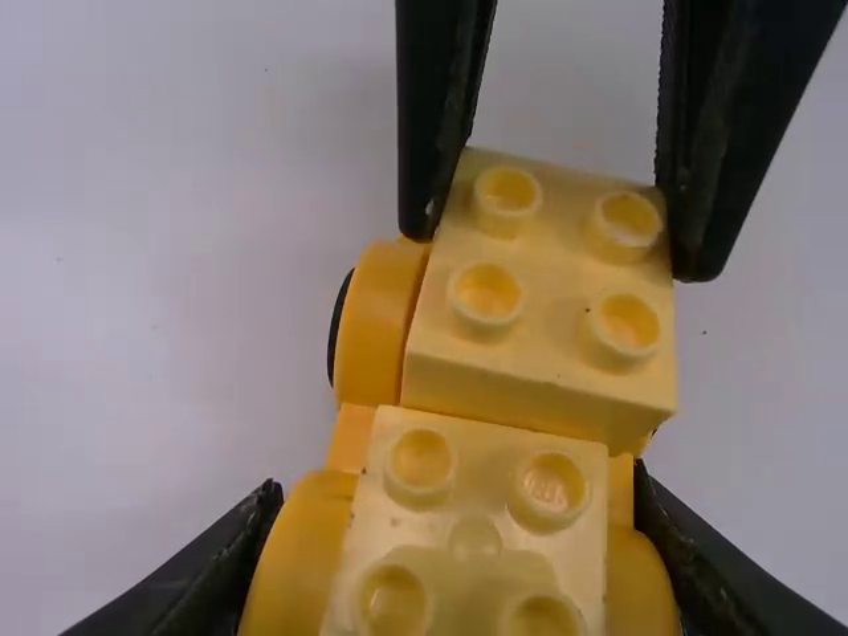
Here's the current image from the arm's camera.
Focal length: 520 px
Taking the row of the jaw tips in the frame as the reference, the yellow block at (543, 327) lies above it.
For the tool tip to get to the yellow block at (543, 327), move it 1.3 centimeters to the right, 4.4 centimeters up and 1.4 centimeters back.
